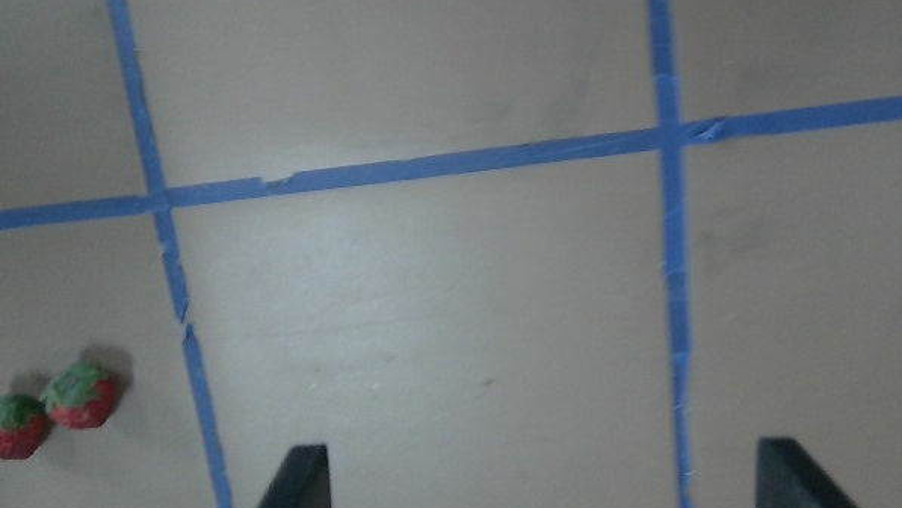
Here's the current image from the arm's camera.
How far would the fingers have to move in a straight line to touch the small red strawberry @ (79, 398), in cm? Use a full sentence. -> Distance from the claw tips to the small red strawberry @ (79, 398) is estimated at 38.2 cm.
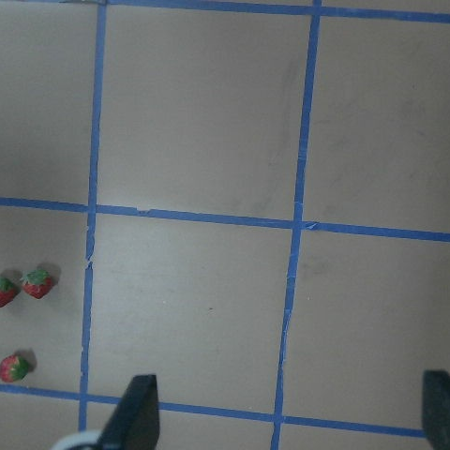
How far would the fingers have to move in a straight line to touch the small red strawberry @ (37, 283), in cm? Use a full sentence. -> Distance from the claw tips to the small red strawberry @ (37, 283) is estimated at 43.5 cm.
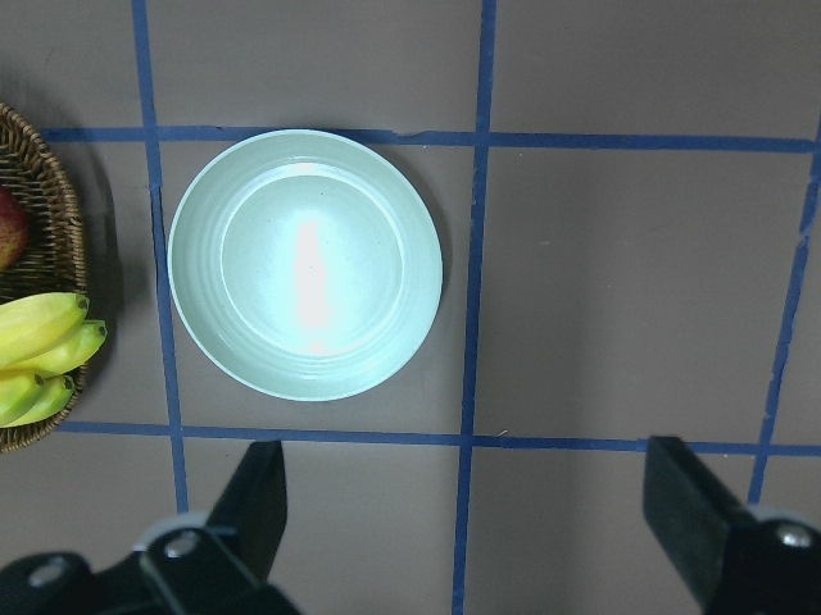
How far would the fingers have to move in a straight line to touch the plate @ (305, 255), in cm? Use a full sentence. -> Distance from the claw tips to the plate @ (305, 255) is estimated at 31.2 cm.
